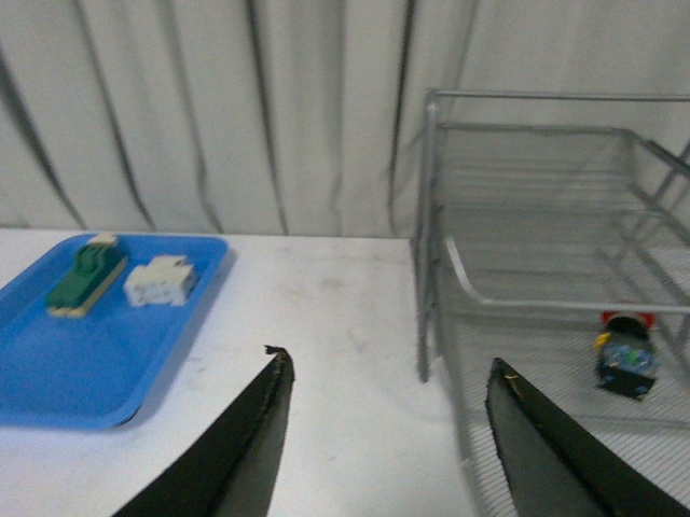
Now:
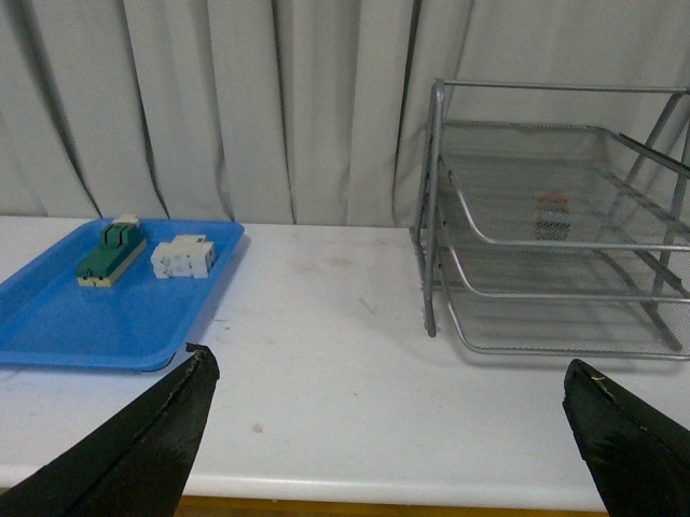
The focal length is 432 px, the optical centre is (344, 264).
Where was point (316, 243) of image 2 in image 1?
[306, 260]
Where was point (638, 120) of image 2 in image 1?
[672, 123]
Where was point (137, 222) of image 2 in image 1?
[115, 240]
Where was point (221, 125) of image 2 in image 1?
[199, 134]
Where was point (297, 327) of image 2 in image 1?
hidden
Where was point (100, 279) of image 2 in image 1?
[73, 309]
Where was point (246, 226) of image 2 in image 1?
[232, 240]
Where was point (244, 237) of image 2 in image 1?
[230, 252]
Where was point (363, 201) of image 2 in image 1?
[358, 213]
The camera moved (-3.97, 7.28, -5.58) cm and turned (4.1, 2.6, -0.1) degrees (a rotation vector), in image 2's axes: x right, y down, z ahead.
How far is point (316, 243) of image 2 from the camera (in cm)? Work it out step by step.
Match in image 1: (306, 260)
Lens distortion: small
Corrected for the turn = (306, 260) rotated by (-4.1, -2.6, 0.1) degrees = (286, 291)
Shift in y = 291 - 243 = 48 px
Pixels from centre = 291 - 264 = 27 px
Depth = (focal length × move down - pixels from centre × move ahead) / shift = (432 × 7.28 - 27 × (-5.58)) / 48 = (3144.96 - (-150.66)) / 48 = 3295.62 / 48 = 68.7 cm
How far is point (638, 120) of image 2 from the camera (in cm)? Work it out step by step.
Match in image 1: (672, 123)
Lens distortion: small
Corrected for the turn = (672, 123) rotated by (-4.1, -2.6, 0.1) degrees = (636, 161)
Shift in y = 161 - 120 = 41 px
Pixels from centre = 161 - 264 = -103 px
Depth = (focal length × move down - pixels from centre × move ahead) / shift = (432 × 7.28 - (-103) × (-5.58)) / 41 = (3144.96 - 574.74) / 41 = 2570.22 / 41 = 62.7 cm
